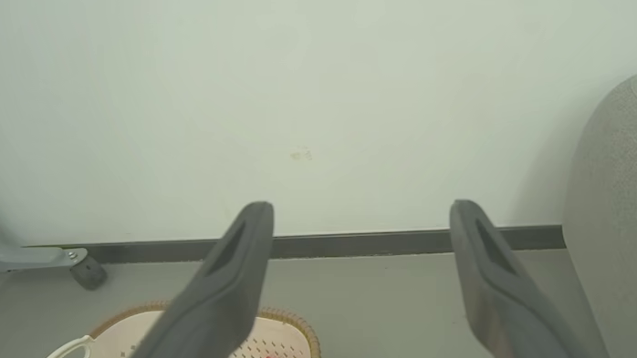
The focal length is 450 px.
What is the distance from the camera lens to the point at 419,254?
29.62 inches

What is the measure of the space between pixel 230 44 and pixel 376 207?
0.326m

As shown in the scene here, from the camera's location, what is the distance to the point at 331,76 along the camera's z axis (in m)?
0.618

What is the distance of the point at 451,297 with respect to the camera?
0.661 m

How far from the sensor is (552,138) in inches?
23.14

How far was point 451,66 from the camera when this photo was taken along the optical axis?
56.8 cm

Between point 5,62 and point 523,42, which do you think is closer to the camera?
point 523,42

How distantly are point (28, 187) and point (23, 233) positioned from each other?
0.453ft

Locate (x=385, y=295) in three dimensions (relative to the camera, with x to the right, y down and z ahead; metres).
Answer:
(0.108, 0.187, 0.699)

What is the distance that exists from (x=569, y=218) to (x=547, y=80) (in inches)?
7.15

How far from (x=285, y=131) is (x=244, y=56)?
0.392 ft

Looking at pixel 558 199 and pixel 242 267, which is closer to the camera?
pixel 242 267

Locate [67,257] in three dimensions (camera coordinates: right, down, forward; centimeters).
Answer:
(-46.7, 14.8, 89.1)

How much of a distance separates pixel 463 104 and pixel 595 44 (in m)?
0.174

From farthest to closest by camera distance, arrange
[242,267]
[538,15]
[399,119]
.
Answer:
[399,119] > [538,15] > [242,267]

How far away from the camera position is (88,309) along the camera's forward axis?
0.850 metres

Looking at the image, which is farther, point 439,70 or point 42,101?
point 42,101

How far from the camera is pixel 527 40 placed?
0.525 meters

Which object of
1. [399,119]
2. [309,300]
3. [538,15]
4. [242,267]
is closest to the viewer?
[242,267]

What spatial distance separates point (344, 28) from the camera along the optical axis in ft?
1.890

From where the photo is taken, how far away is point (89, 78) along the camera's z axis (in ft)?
2.333

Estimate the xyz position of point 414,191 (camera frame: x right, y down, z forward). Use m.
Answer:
(0.152, 0.019, 0.691)

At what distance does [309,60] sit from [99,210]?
515 millimetres
